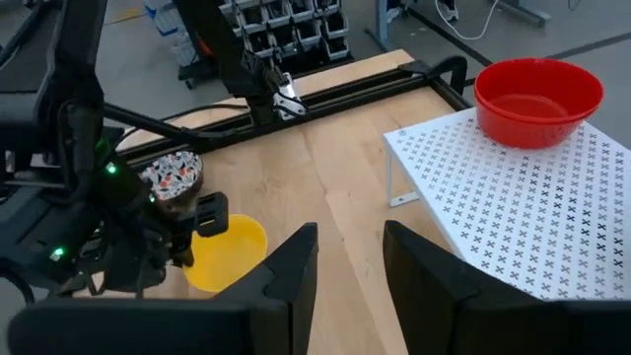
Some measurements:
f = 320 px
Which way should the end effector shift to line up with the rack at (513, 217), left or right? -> Looks like right.
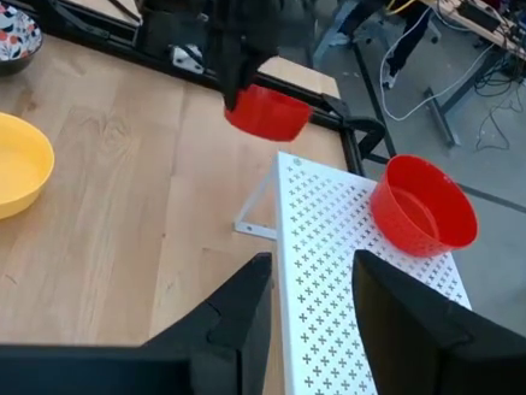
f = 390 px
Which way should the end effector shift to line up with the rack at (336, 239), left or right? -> Looks like right.
